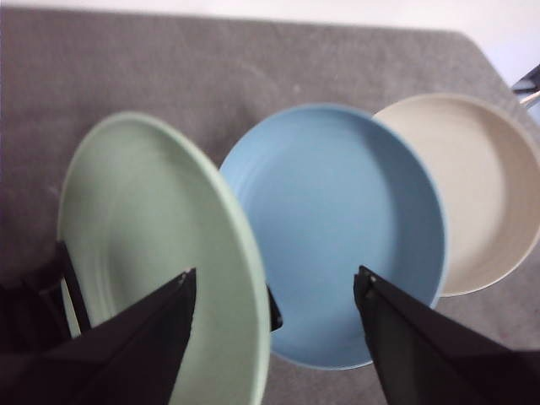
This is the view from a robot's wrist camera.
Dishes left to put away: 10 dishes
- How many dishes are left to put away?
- 10 dishes
- What's the camera's distance to the green plate seen at (143, 228)? (in millimetres)
- Approximately 241 mm.
- How much is the distance from the spot at (484, 303) to the green plate seen at (143, 228)? (in millimetres)
- Approximately 442 mm.
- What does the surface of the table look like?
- It is grey with a subtle, mottled look.
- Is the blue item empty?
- Yes, it's empty.
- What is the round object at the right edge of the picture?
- It is a cream-coloured plate.
